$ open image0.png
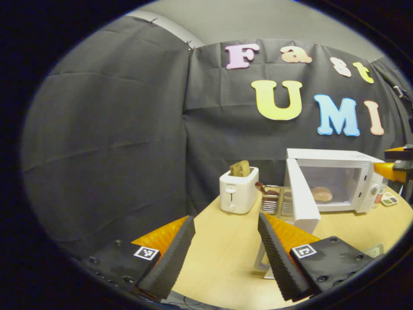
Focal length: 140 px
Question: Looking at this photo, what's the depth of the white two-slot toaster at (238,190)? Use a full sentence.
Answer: The estimated depth of the white two-slot toaster at (238,190) from the camera is 479mm.

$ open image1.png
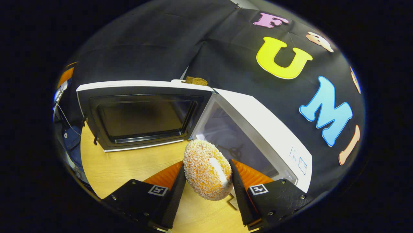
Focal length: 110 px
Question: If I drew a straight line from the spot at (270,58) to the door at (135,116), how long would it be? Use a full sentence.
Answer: A straight line from the spot at (270,58) to the door at (135,116) would be 744mm long.

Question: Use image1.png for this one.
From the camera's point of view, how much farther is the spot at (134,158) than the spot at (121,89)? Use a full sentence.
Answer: The distance from the camera to the spot at (134,158) exceeds that to the spot at (121,89) by 104mm.

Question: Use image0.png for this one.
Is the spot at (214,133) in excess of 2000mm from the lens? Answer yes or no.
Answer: no

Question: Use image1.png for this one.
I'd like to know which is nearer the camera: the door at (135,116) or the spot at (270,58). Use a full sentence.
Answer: Of the two, the door at (135,116) and the spot at (270,58), the one nearest the camera is the door at (135,116).

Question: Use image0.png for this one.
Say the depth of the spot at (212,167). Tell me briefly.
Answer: The spot at (212,167) appears at a camera distance of 953mm.

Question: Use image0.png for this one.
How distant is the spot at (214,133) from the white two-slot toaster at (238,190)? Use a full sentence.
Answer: The white two-slot toaster at (238,190) and the spot at (214,133) are 549mm apart.

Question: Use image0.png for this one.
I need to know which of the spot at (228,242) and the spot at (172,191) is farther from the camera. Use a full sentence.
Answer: Of the two, the spot at (228,242) and the spot at (172,191), the farther is the spot at (172,191).

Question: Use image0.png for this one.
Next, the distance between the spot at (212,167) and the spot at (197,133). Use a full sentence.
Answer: From the spot at (212,167) to the spot at (197,133) it is 293mm.

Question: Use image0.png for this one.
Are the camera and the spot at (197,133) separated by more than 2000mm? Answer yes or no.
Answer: no

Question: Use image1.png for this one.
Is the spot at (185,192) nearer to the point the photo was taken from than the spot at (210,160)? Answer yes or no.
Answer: no

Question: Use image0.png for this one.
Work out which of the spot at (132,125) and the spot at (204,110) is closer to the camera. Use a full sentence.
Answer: Between the spot at (204,110) and the spot at (132,125), the nearer to the camera turns out to be the spot at (132,125).

